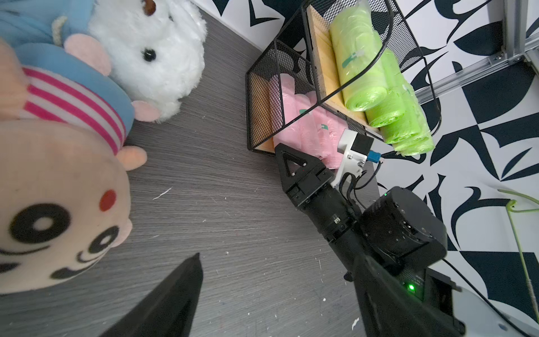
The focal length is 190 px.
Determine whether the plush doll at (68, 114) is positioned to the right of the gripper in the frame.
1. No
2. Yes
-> 1
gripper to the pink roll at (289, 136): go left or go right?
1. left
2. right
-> 2
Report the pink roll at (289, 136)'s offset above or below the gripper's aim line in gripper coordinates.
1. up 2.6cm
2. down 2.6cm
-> 2
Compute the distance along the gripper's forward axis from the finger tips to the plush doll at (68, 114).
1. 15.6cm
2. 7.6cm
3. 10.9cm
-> 2
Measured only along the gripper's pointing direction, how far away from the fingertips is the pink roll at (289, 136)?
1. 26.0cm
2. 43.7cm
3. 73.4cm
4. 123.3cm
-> 1
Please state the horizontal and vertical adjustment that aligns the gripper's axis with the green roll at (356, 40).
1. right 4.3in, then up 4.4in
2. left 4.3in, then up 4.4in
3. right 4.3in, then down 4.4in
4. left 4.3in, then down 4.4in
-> 1
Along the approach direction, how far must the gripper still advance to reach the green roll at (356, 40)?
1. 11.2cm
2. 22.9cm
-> 2
